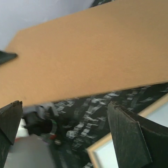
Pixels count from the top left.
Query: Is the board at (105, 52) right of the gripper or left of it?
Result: Right!
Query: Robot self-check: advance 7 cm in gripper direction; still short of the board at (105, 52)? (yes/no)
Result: yes
